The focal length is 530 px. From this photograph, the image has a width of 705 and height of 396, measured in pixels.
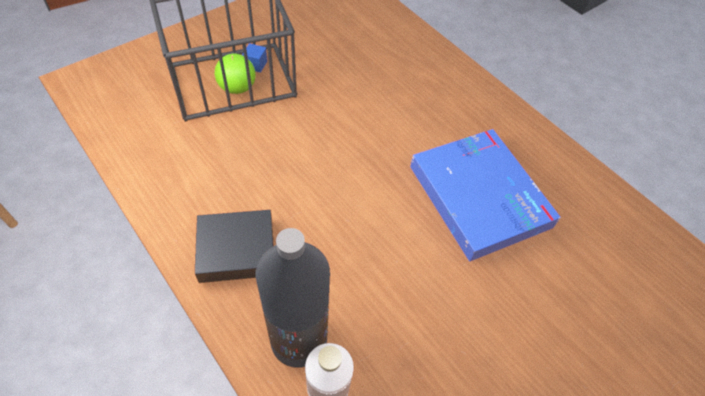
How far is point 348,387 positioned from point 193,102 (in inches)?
26.14

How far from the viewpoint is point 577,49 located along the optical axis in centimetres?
229.8

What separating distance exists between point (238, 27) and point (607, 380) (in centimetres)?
103.0

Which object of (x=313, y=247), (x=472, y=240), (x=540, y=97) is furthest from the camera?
(x=540, y=97)

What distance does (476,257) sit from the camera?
903 millimetres

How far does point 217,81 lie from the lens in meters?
1.06

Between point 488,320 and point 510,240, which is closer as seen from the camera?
point 488,320

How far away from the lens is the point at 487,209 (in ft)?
3.03

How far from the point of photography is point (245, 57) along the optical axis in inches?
38.38

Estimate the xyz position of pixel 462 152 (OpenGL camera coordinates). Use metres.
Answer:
(0.208, 0.087, -0.996)

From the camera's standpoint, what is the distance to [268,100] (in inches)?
42.58

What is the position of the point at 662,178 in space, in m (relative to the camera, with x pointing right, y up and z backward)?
(1.129, 0.070, -1.912)

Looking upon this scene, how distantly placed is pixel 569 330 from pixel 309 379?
17.17 inches

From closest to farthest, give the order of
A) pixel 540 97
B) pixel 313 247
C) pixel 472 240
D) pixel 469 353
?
pixel 313 247 → pixel 469 353 → pixel 472 240 → pixel 540 97

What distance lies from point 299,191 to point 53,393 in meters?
0.96

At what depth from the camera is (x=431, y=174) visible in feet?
3.16

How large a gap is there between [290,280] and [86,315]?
1.19 metres

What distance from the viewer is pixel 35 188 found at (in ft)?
5.71

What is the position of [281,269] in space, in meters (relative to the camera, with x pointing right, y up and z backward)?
(-0.078, -0.079, -0.576)

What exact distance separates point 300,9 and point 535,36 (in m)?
1.44

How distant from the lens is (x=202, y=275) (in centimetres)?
83.6

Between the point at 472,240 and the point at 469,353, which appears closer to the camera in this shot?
the point at 469,353
